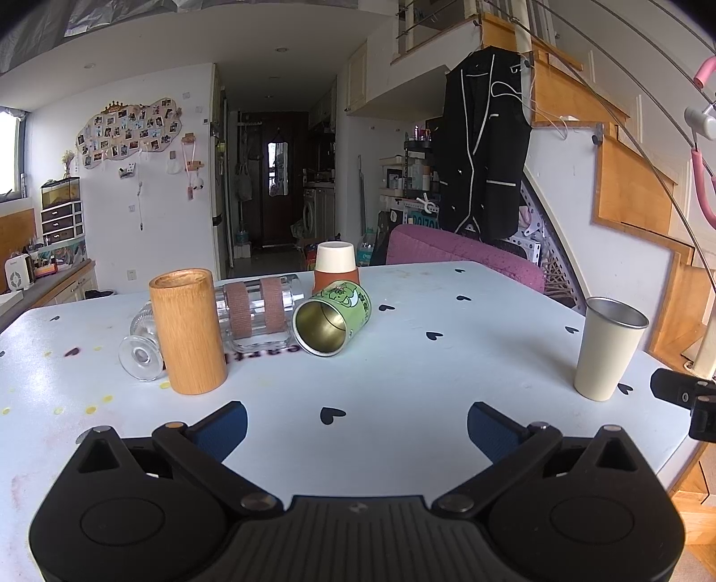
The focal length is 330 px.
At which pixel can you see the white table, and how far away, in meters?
[403,358], 0.400 meters

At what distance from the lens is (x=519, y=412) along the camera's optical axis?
0.30 metres

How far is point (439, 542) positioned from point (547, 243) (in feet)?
3.12

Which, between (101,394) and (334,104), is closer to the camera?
(101,394)

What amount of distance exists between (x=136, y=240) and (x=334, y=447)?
2.61 m

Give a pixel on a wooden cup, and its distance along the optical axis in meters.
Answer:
(187, 330), 0.291 meters

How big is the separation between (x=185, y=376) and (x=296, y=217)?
13.855 ft

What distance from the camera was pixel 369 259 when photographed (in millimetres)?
2299

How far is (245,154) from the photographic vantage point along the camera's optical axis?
370.5 centimetres

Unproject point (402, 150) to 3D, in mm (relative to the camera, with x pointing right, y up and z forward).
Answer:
(361, 1397, 2358)

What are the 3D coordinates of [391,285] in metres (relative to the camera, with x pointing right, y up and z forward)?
(0.067, 0.081, 0.654)

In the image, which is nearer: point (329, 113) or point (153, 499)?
point (153, 499)

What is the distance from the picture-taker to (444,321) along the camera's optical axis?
49.9 cm

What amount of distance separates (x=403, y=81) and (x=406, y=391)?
1.59m

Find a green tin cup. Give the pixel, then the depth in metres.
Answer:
[332,319], 0.397 metres

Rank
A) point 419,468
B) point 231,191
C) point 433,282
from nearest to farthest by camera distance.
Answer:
point 419,468, point 433,282, point 231,191

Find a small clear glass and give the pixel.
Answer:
(142, 346)

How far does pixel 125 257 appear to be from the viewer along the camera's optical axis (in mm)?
2117

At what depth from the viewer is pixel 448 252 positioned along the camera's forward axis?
39.35 inches

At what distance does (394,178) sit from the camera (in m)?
1.92

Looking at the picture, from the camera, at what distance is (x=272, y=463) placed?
0.804 feet

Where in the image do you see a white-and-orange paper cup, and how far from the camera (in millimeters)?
(336,267), 489 millimeters
